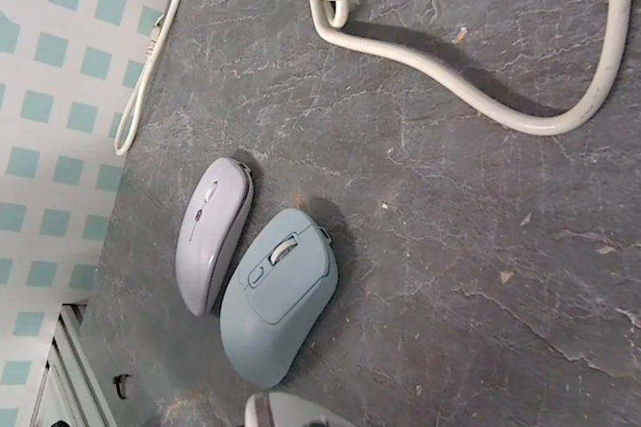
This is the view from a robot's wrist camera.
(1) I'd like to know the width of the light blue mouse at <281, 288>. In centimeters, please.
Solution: It's about 5.5 cm across.
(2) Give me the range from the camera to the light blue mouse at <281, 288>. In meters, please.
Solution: 0.322 m or so.
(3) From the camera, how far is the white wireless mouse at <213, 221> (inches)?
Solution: Close to 16.0 in.
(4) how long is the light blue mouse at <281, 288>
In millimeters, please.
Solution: It measures roughly 96 mm.
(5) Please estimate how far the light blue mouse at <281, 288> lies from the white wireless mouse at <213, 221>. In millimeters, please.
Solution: My estimate is 101 mm.
